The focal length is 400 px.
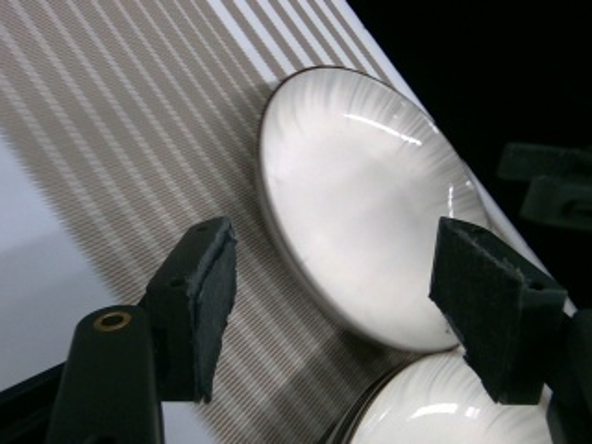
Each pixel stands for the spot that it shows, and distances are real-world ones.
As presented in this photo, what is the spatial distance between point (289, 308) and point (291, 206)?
0.060 meters

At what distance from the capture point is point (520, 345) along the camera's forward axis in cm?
7.1

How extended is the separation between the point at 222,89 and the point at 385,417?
0.651ft

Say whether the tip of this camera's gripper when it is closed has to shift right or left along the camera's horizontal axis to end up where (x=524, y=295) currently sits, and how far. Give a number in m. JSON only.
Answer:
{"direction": "right", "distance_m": 0.029}

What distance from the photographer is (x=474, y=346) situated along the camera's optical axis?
8.4 cm

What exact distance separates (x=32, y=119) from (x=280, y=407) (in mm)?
169

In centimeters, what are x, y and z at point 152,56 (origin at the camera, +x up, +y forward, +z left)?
(9.3, 22.5, 8.0)

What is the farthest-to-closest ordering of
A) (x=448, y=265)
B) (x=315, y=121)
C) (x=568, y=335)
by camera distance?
(x=315, y=121), (x=448, y=265), (x=568, y=335)

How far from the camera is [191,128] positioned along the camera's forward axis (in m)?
0.218

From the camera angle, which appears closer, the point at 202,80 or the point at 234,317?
the point at 234,317

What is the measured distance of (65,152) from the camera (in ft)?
0.583

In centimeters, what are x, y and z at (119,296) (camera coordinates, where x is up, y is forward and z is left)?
(-3.1, 16.5, 7.3)

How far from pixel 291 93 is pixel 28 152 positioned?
0.136m

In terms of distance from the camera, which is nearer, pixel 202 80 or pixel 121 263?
pixel 121 263

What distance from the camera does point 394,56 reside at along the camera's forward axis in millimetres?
391

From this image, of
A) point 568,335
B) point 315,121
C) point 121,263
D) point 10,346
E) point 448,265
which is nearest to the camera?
point 568,335

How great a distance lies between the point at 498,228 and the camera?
341mm

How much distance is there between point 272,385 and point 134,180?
0.377 ft

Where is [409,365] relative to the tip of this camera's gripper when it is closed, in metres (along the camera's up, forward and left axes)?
(-0.056, 0.062, -0.039)

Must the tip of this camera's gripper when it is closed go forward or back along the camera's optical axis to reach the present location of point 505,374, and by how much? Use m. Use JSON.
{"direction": "back", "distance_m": 0.040}

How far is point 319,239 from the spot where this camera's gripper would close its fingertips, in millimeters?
120

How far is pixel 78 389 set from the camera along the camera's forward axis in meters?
0.052

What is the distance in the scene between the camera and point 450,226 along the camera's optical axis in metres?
0.095

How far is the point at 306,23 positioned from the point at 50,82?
0.203 m

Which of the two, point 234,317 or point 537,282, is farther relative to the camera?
point 234,317

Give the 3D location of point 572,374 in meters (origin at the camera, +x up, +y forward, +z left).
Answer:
(-0.026, 0.066, -0.046)

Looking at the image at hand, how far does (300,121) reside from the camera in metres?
0.250
